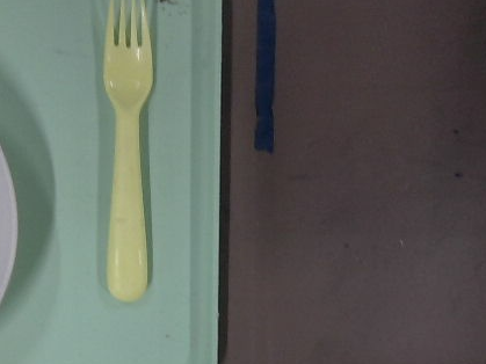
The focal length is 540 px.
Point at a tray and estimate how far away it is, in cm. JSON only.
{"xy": [66, 352], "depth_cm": 30.7}
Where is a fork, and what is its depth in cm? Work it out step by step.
Pixel: (128, 59)
Edges: (128, 42), (128, 300)
Size in pixels = 300 − 42 = 258 px
Real size ≈ 13.9 cm
Distance from the camera = focal length × real size ÷ size in pixels = 540 × 13.9 ÷ 258 = 29.1 cm
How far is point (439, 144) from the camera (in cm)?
29.8
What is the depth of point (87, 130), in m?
0.291
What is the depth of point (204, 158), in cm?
29.4
